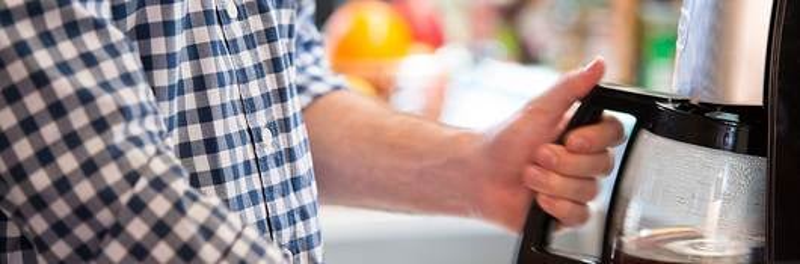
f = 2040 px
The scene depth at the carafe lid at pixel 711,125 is 1.89 meters.
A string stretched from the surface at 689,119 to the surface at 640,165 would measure 0.11 meters.
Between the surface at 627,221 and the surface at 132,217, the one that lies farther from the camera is the surface at 627,221.
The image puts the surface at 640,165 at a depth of 2.00 meters.
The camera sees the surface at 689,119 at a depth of 1.90 meters.
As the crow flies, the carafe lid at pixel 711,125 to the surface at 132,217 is 0.55 meters.
